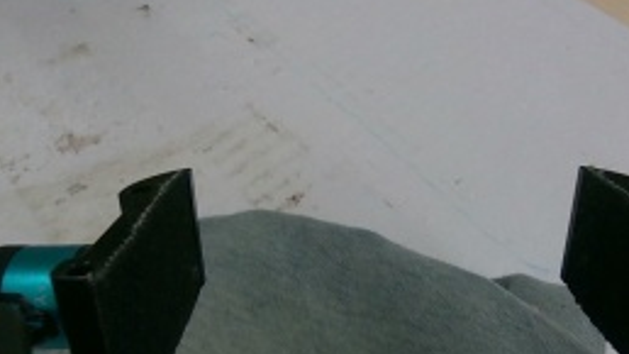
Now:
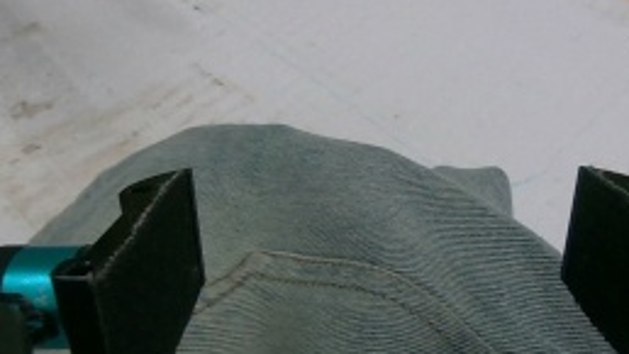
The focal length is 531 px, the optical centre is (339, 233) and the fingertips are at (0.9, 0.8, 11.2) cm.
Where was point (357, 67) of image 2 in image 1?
[417, 121]
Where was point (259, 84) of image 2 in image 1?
[315, 133]
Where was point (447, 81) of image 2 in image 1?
[510, 145]
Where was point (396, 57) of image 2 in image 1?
[457, 112]
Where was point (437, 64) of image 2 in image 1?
[500, 124]
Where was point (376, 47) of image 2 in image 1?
[437, 99]
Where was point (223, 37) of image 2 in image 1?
[278, 76]
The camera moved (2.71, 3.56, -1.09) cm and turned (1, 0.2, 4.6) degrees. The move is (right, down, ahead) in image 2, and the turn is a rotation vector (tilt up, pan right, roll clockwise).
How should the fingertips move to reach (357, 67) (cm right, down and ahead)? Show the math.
Match in image 1: (417, 121)
Lens distortion: small
With the camera's turn undone = (417, 121) rotated by (-1, -0.2, -4.6) degrees = (406, 125)
Disparity in y = 125 - 67 = 58 px
Pixels from centre = 125 - 233 = -108 px
Depth = (focal length * move down - pixels from centre * move ahead) / disparity = (531 * 3.56 - (-108) * (-1.09)) / 58 = (1890.36 - 117.72) / 58 = 1772.64 / 58 = 30.6 cm
Right of the camera = (x - centre x) * depth / focal length = (357 - 339) * 30.6 / 531 = 1.0 cm
Down from the camera = (y - centre y) * depth / focal length = (67 - 233) * 30.6 / 531 = -9.6 cm
From the fingertips = (right, down, depth) - fingertips = (1.0, -9.6, 30.6) - (0.9, 0.8, 11.2) = (0.1, -10.4, 19.4) cm
Would the fingertips close on that exact spot? no
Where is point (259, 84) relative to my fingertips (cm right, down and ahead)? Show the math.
Match in image 1: (315, 133)
Lens distortion: small
With the camera's turn undone = (315, 133) rotated by (-1, -0.2, -4.6) degrees = (306, 145)
Disparity in y = 145 - 84 = 61 px
Pixels from centre = 145 - 233 = -88 px
Depth = (focal length * move down - pixels from centre * move ahead) / disparity = (531 * 3.56 - (-88) * (-1.09)) / 61 = (1890.36 - 95.92) / 61 = 1794.44 / 61 = 29.4 cm
Right of the camera = (x - centre x) * depth / focal length = (259 - 339) * 29.4 / 531 = -4.4 cm
Down from the camera = (y - centre y) * depth / focal length = (84 - 233) * 29.4 / 531 = -8.2 cm
From the fingertips = (right, down, depth) - fingertips = (-4.4, -8.2, 29.4) - (0.9, 0.8, 11.2) = (-5.3, -9.0, 18.2) cm
Would the fingertips close on that exact spot? no
